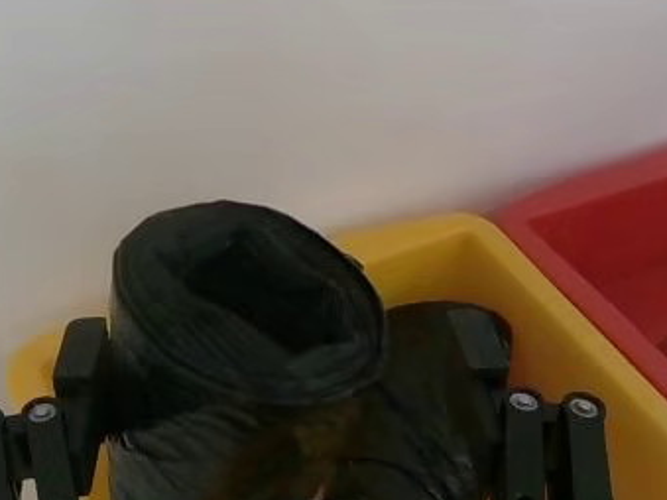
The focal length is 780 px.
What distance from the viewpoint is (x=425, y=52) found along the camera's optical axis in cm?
23.8

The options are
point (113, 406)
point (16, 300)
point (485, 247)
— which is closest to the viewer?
point (113, 406)

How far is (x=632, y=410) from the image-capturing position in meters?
0.246

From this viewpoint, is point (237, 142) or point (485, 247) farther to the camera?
point (485, 247)

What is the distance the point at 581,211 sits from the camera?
12.62 inches

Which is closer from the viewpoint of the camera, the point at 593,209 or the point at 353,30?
the point at 353,30

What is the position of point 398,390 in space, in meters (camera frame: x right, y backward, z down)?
(0.022, -0.264, 0.048)

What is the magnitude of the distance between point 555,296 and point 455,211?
2.09 inches

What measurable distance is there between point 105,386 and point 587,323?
0.175 metres

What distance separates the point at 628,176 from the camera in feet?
1.099

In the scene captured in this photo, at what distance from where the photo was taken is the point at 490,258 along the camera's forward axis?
0.951 ft

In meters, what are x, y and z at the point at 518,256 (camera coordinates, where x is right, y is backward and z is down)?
(0.067, -0.290, 0.003)

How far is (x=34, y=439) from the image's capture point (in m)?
0.135

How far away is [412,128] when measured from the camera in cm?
25.8

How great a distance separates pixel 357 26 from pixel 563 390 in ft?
0.462

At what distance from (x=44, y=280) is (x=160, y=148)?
54 mm

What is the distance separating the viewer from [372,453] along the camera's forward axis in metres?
0.251

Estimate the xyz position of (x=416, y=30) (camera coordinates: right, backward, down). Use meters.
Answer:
(0.024, -0.231, -0.064)

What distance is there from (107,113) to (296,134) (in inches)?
2.40

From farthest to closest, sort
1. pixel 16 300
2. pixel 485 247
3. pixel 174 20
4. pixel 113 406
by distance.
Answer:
1. pixel 485 247
2. pixel 16 300
3. pixel 174 20
4. pixel 113 406

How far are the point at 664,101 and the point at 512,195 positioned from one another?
0.075 m

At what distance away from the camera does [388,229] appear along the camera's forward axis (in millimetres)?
287

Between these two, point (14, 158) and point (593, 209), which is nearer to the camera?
point (14, 158)
